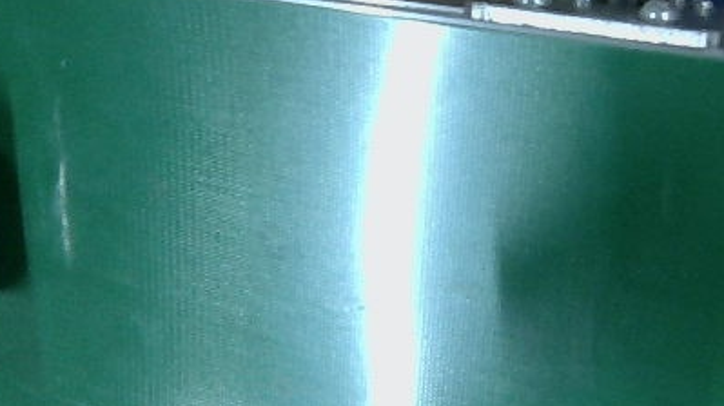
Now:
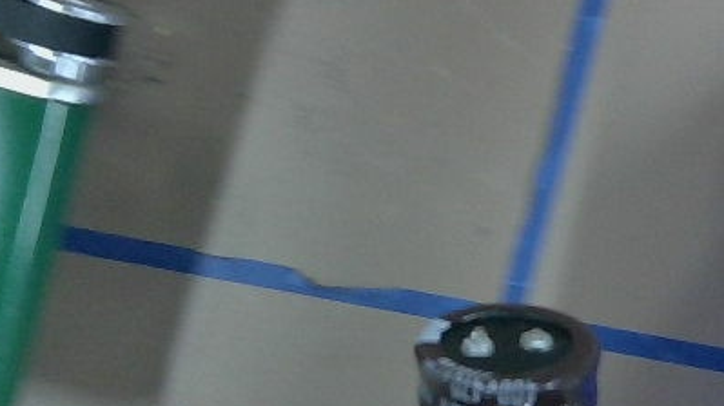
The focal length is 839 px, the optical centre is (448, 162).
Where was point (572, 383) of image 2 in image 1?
moved
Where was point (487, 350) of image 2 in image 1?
moved
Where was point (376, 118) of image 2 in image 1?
out of view
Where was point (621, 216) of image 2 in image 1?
out of view
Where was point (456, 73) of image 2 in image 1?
out of view
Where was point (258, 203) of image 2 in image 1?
out of view
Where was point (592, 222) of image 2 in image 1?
out of view
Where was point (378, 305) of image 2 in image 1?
out of view
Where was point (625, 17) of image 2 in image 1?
out of view
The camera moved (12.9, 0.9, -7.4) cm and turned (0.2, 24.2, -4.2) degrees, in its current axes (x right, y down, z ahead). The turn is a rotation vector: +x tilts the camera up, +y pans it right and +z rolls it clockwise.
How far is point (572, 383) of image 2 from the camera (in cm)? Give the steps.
Same point in image 1: it moved, so can't triangulate
Depth by eye ≈ 13.1 cm
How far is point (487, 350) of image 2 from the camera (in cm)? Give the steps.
Same point in image 1: it moved, so can't triangulate
Depth by eye ≈ 13.8 cm
